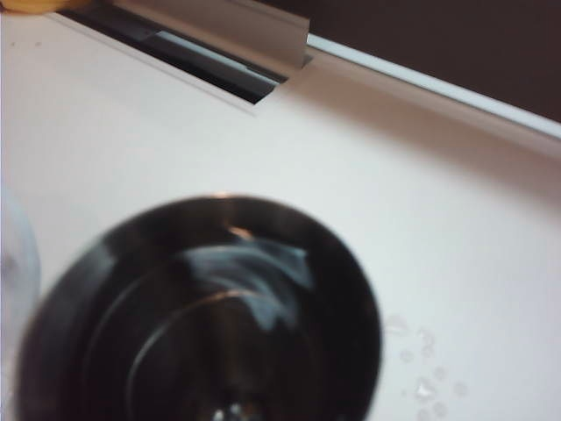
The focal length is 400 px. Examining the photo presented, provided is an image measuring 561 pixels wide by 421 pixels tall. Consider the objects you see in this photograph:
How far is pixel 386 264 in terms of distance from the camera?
299mm

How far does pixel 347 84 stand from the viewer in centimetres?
45.5

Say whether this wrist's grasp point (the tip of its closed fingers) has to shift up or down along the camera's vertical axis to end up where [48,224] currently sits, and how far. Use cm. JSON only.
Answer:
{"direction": "up", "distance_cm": 2.5}

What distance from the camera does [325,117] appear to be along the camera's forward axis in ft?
1.35

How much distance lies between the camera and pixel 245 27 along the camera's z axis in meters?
0.48

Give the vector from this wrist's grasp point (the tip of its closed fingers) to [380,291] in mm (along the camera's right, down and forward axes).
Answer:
(77, 21, 188)

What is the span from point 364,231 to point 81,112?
0.30 metres

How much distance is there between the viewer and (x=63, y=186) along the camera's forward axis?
0.34 m

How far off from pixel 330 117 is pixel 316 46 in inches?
5.34

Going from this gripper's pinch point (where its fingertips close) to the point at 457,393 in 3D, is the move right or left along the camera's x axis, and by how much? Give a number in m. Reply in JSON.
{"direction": "right", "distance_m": 0.112}

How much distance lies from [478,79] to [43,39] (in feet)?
1.68

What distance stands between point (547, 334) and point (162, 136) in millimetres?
352

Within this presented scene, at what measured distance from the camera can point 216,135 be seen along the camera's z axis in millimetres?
389

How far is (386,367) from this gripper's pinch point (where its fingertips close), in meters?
0.18

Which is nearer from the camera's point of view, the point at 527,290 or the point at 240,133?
the point at 527,290

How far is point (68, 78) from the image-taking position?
1.455 ft

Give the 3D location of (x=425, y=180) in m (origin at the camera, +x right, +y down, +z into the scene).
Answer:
(0.126, -0.026, 0.358)

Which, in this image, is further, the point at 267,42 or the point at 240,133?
the point at 267,42

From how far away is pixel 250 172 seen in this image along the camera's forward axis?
14.07 inches

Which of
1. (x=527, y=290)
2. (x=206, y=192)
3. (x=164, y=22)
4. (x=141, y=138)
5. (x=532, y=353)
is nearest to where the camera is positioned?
(x=532, y=353)

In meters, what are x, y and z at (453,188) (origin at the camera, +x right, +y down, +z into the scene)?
(0.148, -0.019, 0.353)

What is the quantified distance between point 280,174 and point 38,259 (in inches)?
7.85

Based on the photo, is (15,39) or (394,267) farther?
(15,39)

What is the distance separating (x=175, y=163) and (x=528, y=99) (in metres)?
0.34

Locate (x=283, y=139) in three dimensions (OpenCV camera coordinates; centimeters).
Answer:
(-0.2, -6.9, 38.9)

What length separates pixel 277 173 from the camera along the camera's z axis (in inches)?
14.08

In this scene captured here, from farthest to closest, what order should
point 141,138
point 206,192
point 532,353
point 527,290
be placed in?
point 141,138
point 206,192
point 527,290
point 532,353
